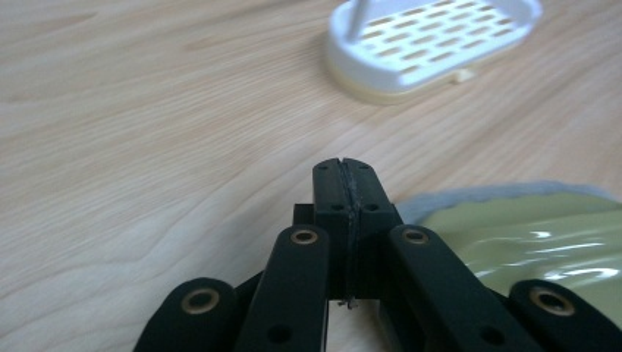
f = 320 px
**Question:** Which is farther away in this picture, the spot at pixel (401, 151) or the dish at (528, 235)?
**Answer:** My answer is the spot at pixel (401, 151).

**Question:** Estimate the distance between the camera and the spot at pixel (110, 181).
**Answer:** The camera is 0.146 m from the spot at pixel (110, 181).

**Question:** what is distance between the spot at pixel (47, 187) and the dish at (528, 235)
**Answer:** 0.212 m

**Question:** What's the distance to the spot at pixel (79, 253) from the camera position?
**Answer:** Around 0.129 m.

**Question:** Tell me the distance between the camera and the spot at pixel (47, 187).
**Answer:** Maybe 0.140 m.

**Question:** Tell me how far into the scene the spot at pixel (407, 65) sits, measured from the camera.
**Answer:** That's 0.193 m.

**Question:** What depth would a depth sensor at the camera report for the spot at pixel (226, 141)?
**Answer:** Around 0.165 m.

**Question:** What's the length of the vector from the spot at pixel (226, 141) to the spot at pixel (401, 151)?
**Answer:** Estimated: 0.094 m.

